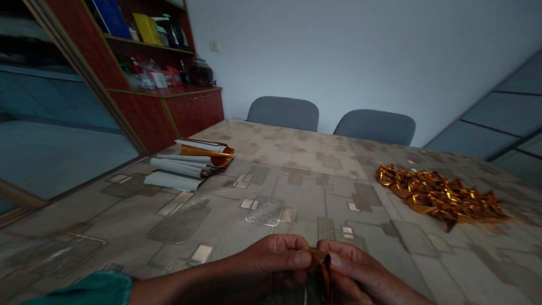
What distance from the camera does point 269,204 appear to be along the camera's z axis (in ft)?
1.03

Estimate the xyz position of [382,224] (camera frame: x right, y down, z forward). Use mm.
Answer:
(239, 204, 283)

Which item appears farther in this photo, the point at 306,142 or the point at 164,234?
the point at 306,142

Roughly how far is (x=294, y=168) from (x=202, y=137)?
15.52 inches

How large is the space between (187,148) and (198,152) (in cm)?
4.1

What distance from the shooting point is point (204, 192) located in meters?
0.34

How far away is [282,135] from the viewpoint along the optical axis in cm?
66.3

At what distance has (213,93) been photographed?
1.58 meters

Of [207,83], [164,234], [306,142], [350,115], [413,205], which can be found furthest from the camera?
[207,83]

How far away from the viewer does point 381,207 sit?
32.1cm

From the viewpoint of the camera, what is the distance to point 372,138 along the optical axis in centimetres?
73.5

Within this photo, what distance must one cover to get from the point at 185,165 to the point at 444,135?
88.31 inches

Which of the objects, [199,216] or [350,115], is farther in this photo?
[350,115]

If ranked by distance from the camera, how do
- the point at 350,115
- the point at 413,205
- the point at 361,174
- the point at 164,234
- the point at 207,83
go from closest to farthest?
the point at 164,234
the point at 413,205
the point at 361,174
the point at 350,115
the point at 207,83

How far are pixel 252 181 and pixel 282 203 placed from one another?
10.6cm

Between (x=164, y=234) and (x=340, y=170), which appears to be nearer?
(x=164, y=234)

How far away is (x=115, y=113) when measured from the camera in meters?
1.19

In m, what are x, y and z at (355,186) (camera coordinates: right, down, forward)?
(0.240, 0.126, 0.385)

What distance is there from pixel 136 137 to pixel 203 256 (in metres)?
1.54

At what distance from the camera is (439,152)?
25.22 inches

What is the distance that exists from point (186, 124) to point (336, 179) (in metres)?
1.35

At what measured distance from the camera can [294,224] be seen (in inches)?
10.79

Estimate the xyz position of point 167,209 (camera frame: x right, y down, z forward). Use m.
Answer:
(-0.197, 0.146, 0.292)
